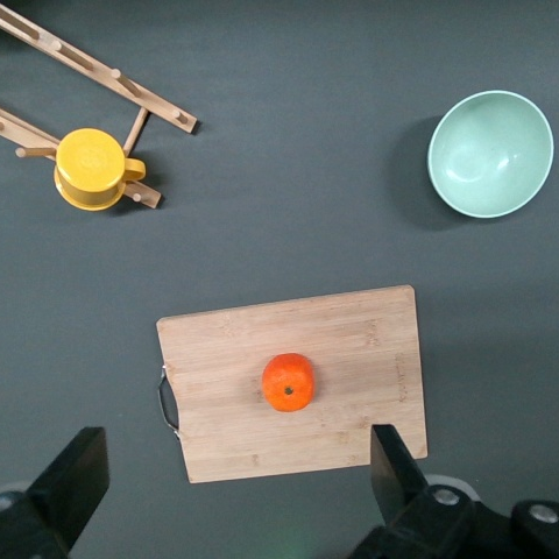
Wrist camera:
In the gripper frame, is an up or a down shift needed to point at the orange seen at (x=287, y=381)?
down

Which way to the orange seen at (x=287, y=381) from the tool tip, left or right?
right

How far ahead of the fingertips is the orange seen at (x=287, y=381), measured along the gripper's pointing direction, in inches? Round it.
14

